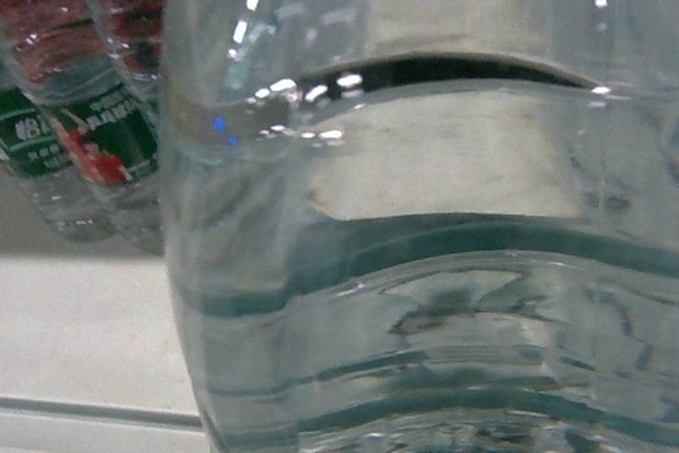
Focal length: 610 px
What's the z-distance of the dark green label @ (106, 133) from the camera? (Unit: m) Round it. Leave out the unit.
0.32
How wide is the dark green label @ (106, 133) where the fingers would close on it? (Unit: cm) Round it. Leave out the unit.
4
